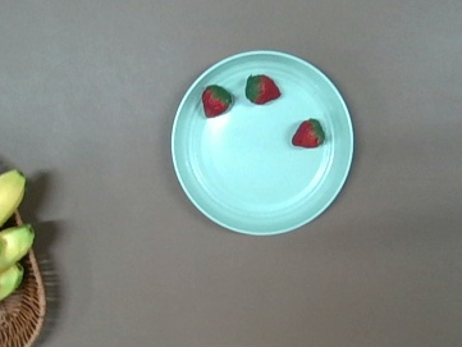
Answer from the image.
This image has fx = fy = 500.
true width of the pale mint-green plate at pixel (x=261, y=186) = 19.8 centimeters
